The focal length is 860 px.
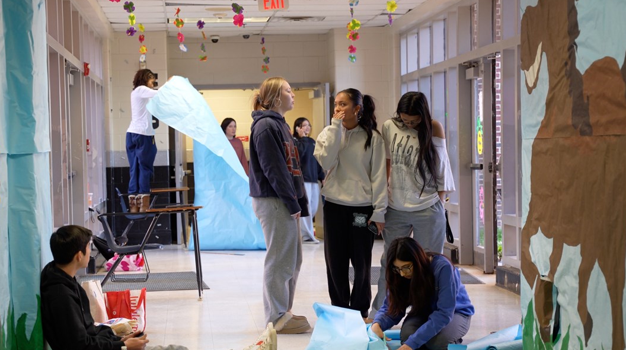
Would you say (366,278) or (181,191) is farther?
(181,191)

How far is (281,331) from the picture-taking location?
5195 mm

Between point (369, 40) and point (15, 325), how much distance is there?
8.21 meters

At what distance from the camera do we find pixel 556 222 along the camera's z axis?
3.97m

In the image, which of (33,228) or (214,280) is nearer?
(33,228)

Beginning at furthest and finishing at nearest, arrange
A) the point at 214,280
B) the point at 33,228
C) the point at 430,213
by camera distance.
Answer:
the point at 214,280 > the point at 430,213 > the point at 33,228

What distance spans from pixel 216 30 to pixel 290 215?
665 centimetres

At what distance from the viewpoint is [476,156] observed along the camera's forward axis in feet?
28.1

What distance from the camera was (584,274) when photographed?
3671mm

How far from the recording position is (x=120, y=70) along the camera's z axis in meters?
11.0

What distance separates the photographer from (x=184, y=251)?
10.0 m

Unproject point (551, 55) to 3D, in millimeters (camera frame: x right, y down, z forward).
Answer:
(1083, -542, 4016)

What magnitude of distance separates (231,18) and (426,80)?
242 cm

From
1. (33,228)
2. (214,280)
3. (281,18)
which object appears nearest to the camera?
(33,228)

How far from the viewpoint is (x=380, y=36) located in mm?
11507

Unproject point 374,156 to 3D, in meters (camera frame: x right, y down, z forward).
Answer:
(0.37, -0.11, 5.30)

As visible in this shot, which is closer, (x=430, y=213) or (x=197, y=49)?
(x=430, y=213)

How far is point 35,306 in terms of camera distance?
400 centimetres

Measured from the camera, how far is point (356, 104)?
17.7 ft

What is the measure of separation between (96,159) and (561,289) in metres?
7.06

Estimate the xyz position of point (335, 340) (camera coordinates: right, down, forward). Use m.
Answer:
(0.12, 0.89, 4.65)

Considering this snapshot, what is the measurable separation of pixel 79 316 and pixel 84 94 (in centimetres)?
501

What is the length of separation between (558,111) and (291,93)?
1804mm
